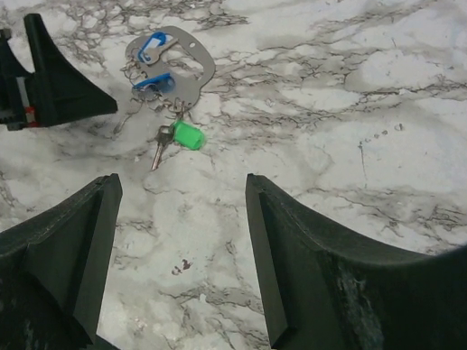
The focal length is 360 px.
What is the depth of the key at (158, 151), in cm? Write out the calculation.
Real span ≈ 5.4 cm
Edge pixels: (152, 170), (168, 126)
Span in pixels = √((168 − 152)² + (170 − 126)²) = 47 px
Depth = focal length × real span ÷ span in pixels = 360 × 5.4 ÷ 47 = 41.4 cm
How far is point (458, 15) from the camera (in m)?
0.334
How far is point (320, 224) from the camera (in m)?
0.089
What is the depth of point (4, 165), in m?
0.485
